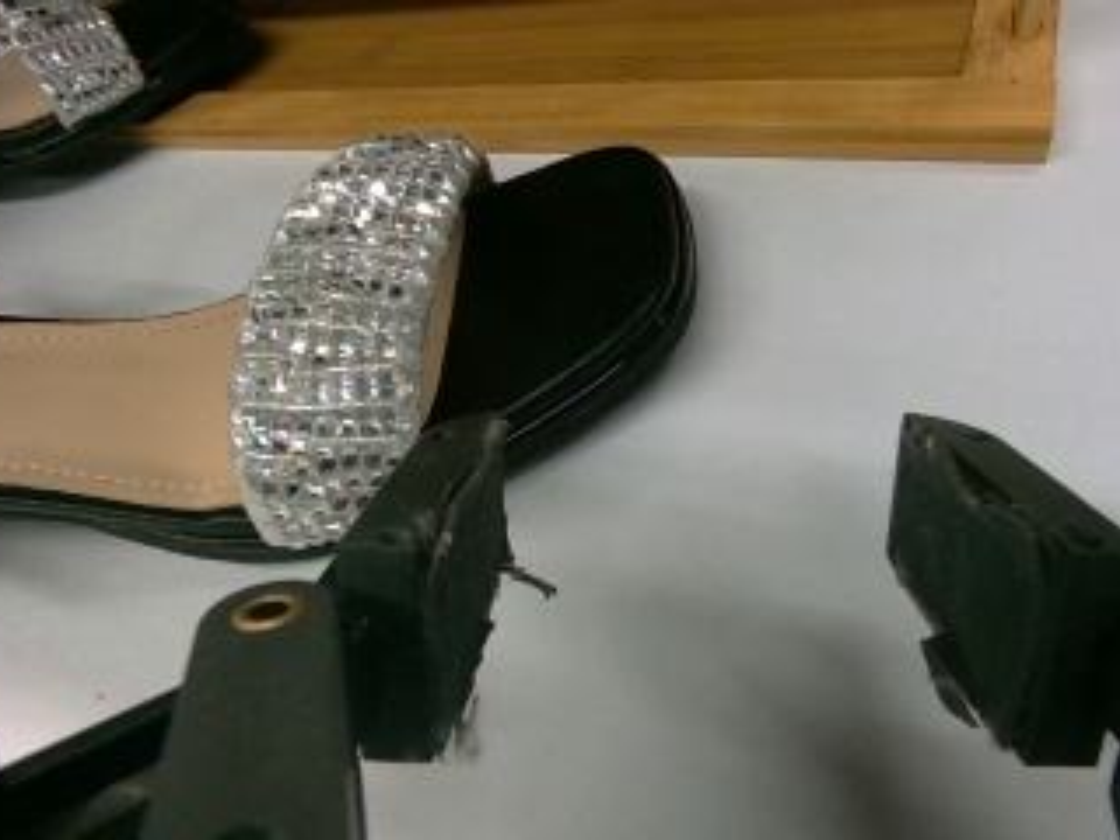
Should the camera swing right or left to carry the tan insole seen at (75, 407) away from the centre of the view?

right

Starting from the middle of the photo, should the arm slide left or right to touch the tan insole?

left

